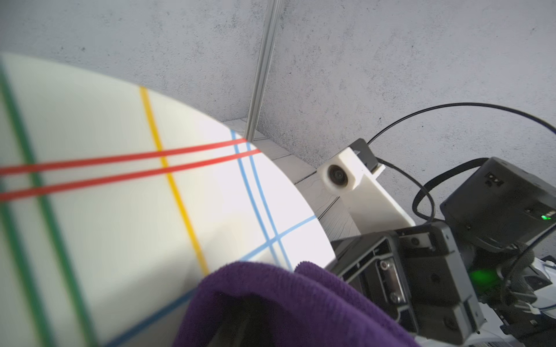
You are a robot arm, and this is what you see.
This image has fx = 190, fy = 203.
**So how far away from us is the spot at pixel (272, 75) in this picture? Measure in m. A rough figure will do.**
0.70 m.

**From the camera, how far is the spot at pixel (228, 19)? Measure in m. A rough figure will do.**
I'd estimate 0.52 m.

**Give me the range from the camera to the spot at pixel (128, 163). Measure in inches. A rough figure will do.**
About 3 in from the camera.

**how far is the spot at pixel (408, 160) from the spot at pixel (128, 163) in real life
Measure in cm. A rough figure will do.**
Around 67 cm.

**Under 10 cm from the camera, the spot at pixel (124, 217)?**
Yes.

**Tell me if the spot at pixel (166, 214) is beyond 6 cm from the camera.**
Yes.

